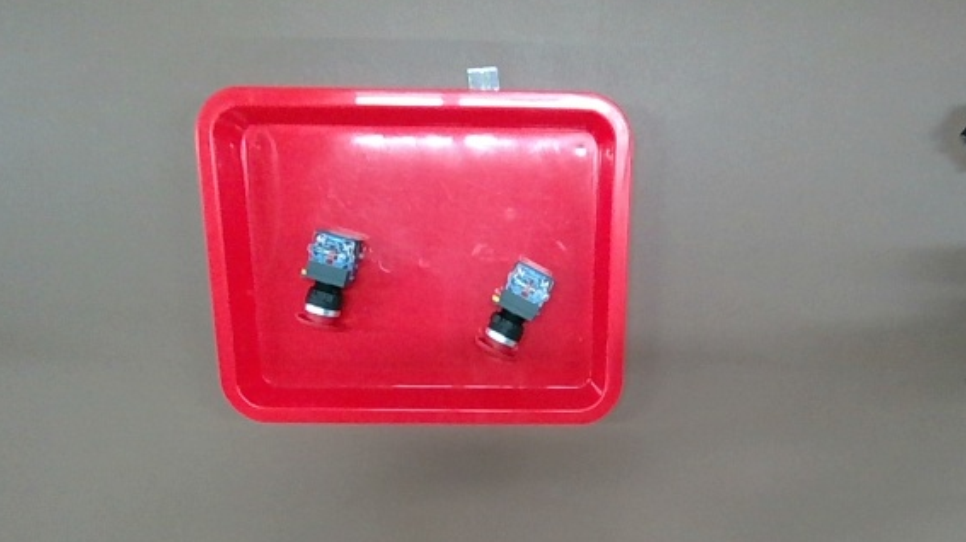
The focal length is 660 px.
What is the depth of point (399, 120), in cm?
51.6
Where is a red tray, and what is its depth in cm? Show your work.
Location: (460, 183)
Opposite edges: (211, 254), (626, 257)
Span in pixels = sqrt((626 - 211)^2 + (257 - 254)^2) = 415 px
Real span: about 32.9 cm
Depth = focal length * real span / span in pixels = 660 * 32.9 / 415 = 52.3 cm
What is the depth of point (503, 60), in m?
0.515
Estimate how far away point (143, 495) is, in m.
0.592
